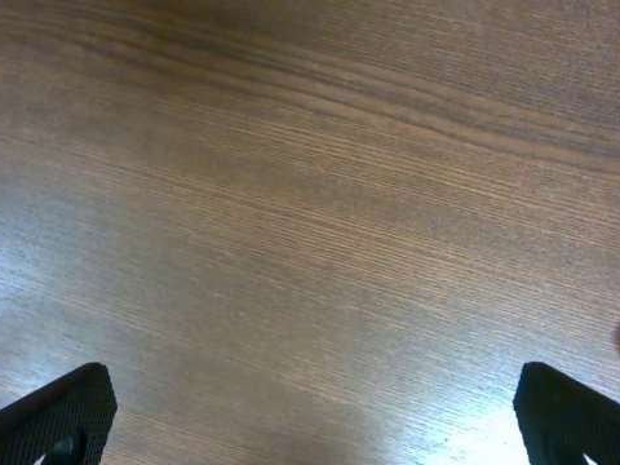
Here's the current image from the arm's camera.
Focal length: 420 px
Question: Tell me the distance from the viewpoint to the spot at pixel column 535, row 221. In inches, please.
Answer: 9.9 in

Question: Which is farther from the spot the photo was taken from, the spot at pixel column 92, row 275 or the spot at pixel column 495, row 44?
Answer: the spot at pixel column 92, row 275

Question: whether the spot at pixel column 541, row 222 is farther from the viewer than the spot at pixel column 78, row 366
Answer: nope

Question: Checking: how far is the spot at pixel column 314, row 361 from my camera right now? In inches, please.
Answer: 10.7 in

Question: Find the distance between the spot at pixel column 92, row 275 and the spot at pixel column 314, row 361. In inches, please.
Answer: 6.5 in

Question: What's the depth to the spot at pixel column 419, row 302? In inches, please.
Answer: 10.3 in

